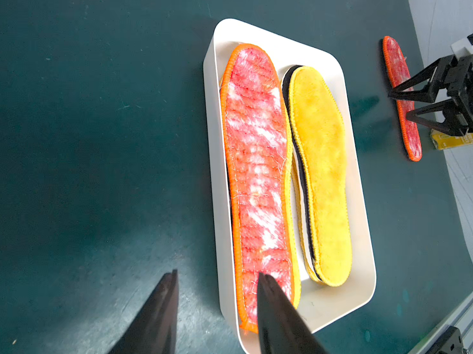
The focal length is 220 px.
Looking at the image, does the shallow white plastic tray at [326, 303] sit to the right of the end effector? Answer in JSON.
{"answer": true}
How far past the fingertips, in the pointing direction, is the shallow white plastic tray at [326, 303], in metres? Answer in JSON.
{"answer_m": 0.075}
